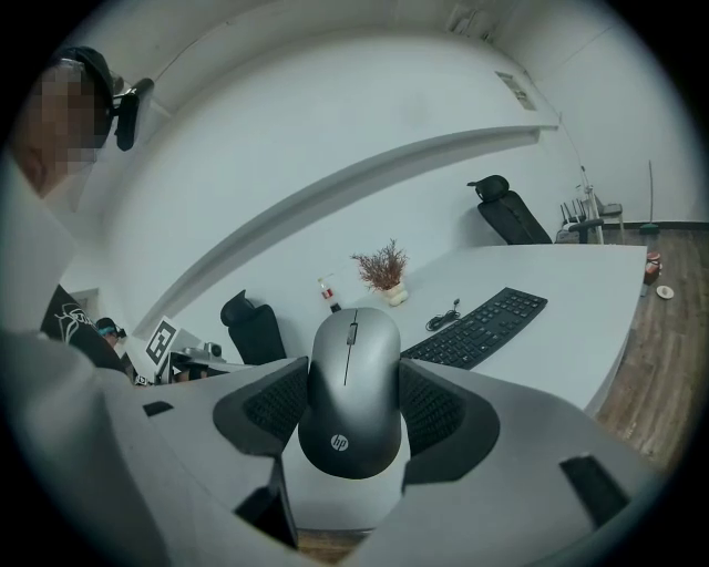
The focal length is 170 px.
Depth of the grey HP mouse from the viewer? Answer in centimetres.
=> 8.3 centimeters
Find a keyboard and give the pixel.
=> (479, 328)
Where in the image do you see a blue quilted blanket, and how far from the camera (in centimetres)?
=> No blue quilted blanket in this image
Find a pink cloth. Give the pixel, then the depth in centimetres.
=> Not visible
